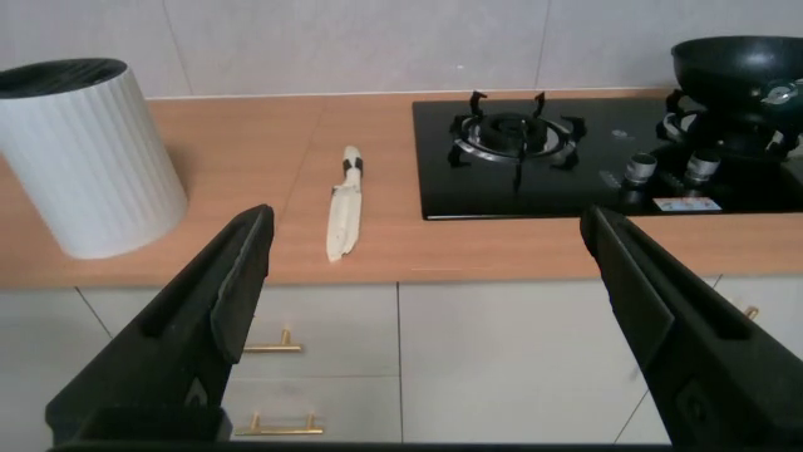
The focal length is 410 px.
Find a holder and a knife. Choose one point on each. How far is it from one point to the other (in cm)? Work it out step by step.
Holder: pixel (92, 158), depth ~ 43.4 cm
Knife: pixel (344, 216), depth ~ 53.9 cm
Offset across the image ~ 26.5 cm
Depth offset = 53.9 - 43.4 = 10.5 cm
Distance = sqrt(offset across the image**2 + depth offset**2) = sqrt(26.5**2 + 10.5**2) = 28.5 cm
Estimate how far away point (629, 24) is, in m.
0.849
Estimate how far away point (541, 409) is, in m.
0.749
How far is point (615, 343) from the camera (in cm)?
60.3
